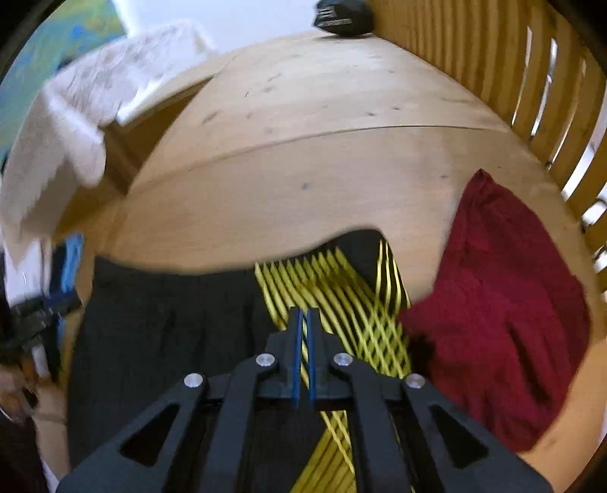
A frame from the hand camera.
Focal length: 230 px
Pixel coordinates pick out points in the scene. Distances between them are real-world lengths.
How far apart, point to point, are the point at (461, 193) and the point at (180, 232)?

Around 32.5 centimetres, point to point.

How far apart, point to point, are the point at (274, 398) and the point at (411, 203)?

Around 20.5 centimetres, point to point.

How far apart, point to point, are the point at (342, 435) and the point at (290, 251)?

Around 15.8 centimetres, point to point.

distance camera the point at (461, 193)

About 19.9 centimetres from the camera.

